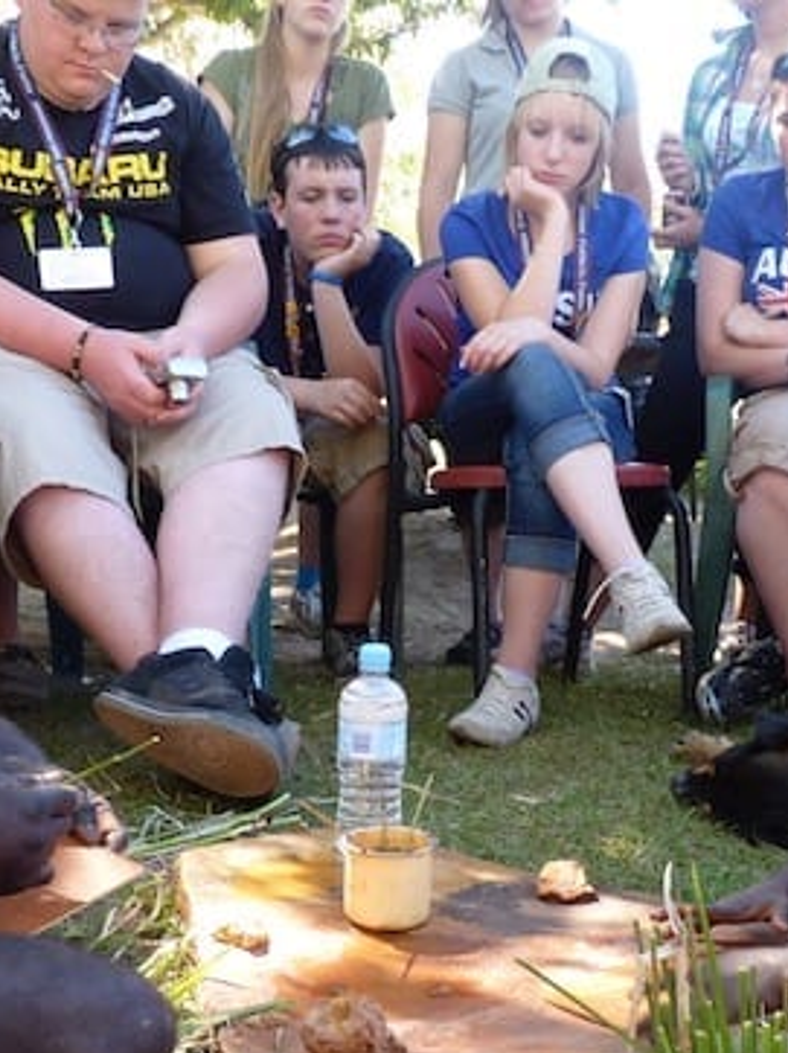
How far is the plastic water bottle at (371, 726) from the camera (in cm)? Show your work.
Opposite edges: (375, 642), (368, 827)
Physical size ≈ 35.0 cm
Apparent size = √((375 − 368)² + (827 − 642)²) = 185 px
Focal length ≈ 1730 px
Depth = focal length × physical size ÷ apparent size = 1730 × 35.0 ÷ 185 = 327.3 cm
